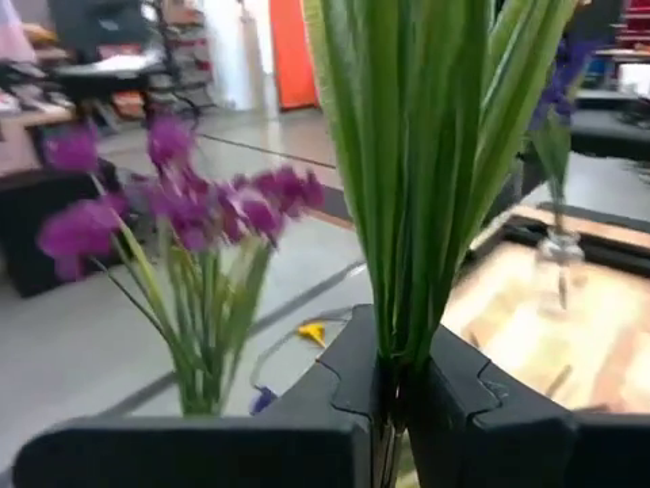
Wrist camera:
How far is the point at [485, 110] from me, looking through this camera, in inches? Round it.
The camera is 3 inches from the point at [485, 110].
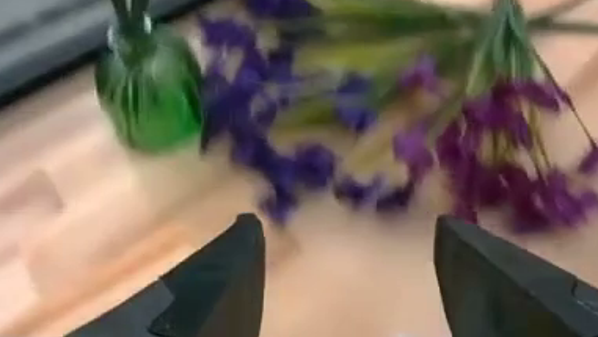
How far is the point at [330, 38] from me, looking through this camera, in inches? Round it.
The camera is 15 inches from the point at [330, 38].
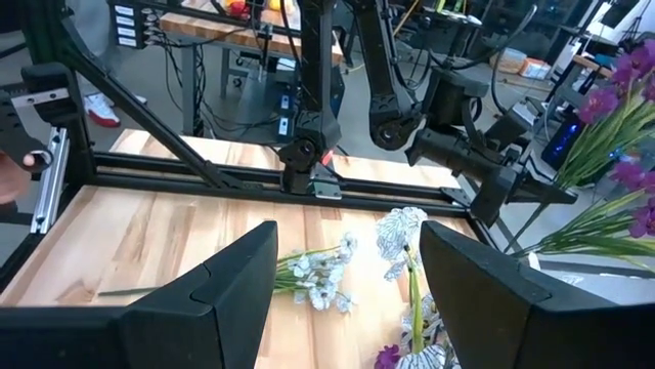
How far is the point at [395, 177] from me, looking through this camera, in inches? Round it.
The camera is 31 inches from the point at [395, 177].
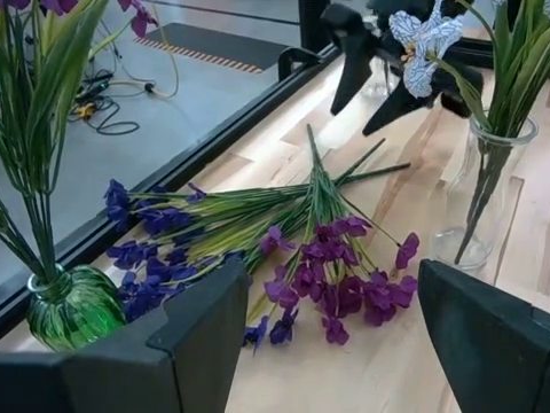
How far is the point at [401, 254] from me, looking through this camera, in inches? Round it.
The camera is 13 inches from the point at [401, 254].
